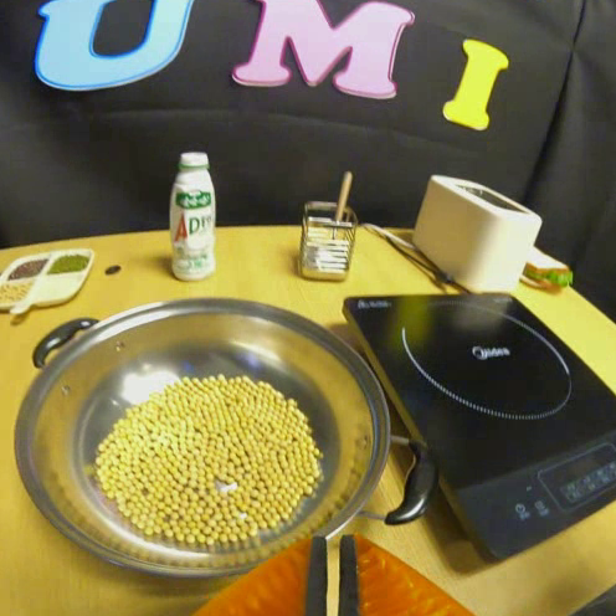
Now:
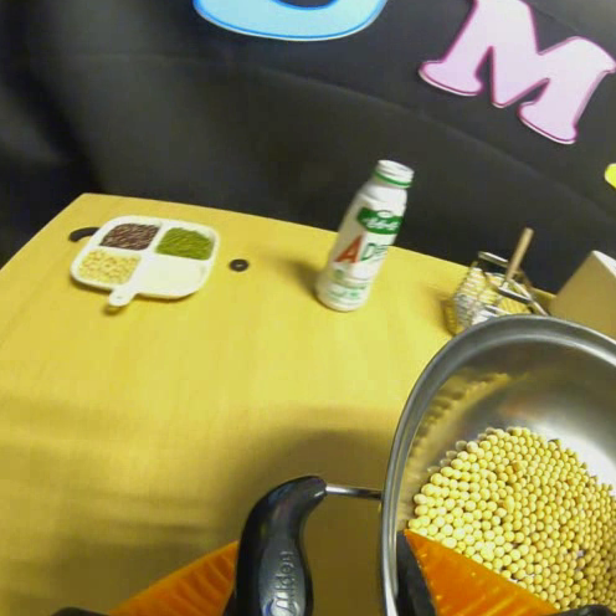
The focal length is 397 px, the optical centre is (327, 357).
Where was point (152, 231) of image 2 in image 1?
[43, 262]
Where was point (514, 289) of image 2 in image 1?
[343, 226]
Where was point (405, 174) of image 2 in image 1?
[202, 158]
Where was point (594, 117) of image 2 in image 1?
[407, 67]
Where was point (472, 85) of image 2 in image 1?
[282, 73]
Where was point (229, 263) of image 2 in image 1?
[104, 270]
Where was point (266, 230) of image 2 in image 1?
[136, 241]
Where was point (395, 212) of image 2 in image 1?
[203, 189]
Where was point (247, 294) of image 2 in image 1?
[117, 287]
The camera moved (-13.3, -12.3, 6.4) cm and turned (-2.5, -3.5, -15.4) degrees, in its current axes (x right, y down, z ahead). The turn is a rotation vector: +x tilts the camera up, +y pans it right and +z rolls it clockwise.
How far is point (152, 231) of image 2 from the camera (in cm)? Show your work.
Match in image 1: (43, 262)
Lens distortion: too large to triangulate
Depth ≈ 46.1 cm
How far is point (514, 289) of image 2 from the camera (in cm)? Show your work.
Match in image 1: (343, 226)
Lens distortion: too large to triangulate
Depth ≈ 49.3 cm
